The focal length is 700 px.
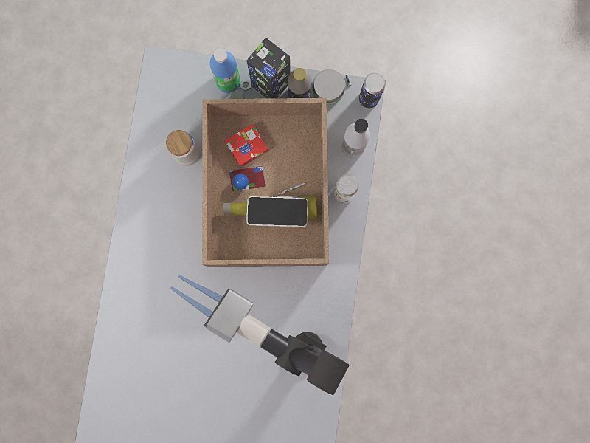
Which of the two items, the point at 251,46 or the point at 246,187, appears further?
the point at 251,46

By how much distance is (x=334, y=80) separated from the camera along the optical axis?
1785 mm

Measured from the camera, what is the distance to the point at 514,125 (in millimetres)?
2725

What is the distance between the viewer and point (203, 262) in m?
1.65

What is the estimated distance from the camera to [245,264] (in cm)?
166.9

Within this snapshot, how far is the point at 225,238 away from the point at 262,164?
211 millimetres

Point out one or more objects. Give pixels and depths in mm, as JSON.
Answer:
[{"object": "can", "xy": [329, 86], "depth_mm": 1783}, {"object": "box", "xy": [268, 69], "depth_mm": 1614}]

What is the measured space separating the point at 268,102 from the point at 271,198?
0.23 m

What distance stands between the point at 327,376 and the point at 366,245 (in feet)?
4.61

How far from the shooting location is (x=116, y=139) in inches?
106.98

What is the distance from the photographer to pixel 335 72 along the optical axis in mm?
1787

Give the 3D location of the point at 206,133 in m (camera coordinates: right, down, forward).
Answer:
(-0.214, -0.212, 1.683)

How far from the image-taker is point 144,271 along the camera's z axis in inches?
69.57

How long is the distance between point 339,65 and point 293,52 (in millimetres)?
190

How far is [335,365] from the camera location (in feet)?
4.27

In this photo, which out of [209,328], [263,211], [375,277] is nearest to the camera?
[209,328]

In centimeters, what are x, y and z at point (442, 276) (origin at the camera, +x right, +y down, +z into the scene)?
(56.3, 20.9, 266.1)

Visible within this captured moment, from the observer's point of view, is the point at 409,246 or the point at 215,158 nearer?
the point at 215,158
